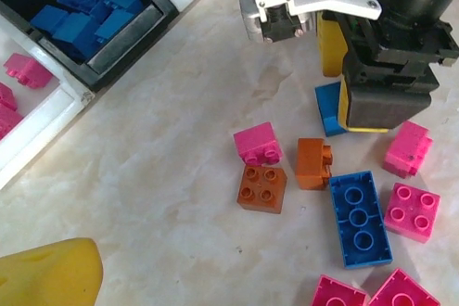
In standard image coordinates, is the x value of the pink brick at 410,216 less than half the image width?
no
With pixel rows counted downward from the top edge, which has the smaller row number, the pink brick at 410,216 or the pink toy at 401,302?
the pink brick
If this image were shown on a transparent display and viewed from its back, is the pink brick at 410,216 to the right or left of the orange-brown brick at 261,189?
left
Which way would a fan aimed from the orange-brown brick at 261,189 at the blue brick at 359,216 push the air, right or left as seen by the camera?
right
